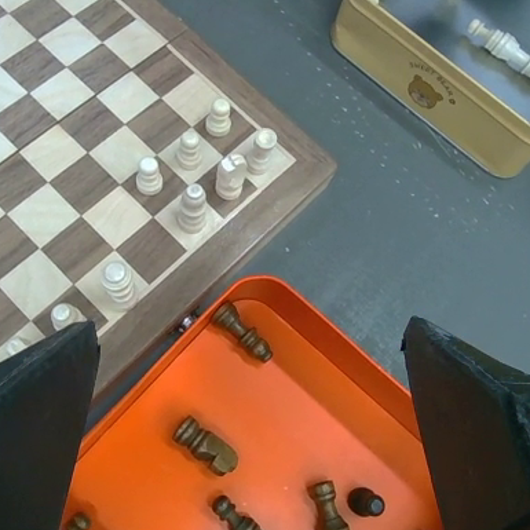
(1) To reach the pale pawn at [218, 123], what x, y, z offset in centimeters should be added to the fingertip position? Axes are the camera's: x right, y down, z forward.
Solution: (-1.8, -10.9, 19.0)
